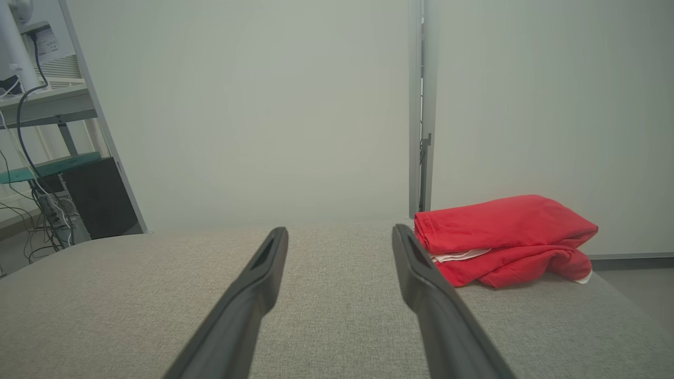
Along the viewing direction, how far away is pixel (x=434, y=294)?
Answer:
3.0 inches
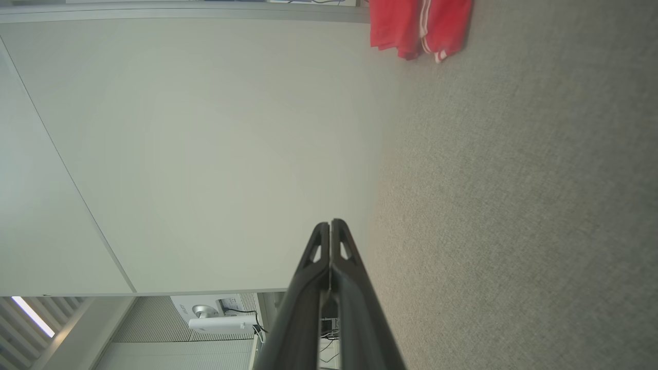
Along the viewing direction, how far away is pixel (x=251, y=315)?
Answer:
53.8 inches
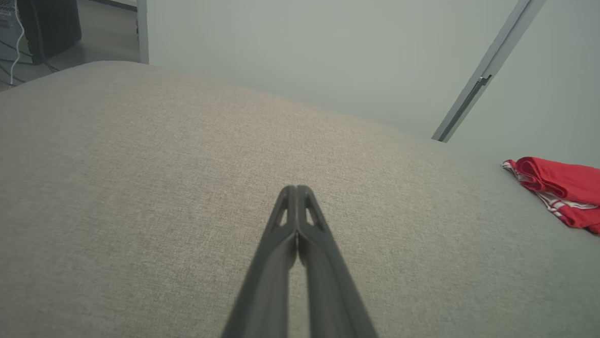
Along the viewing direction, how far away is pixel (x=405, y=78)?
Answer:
30.5 inches
